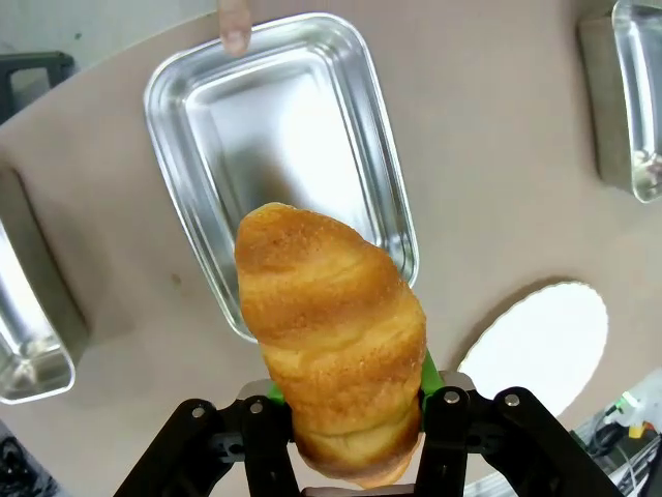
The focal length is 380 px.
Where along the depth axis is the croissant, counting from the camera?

Roughly 100 millimetres.

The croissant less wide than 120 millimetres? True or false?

True.

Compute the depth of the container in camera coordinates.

Roughly 245 millimetres.

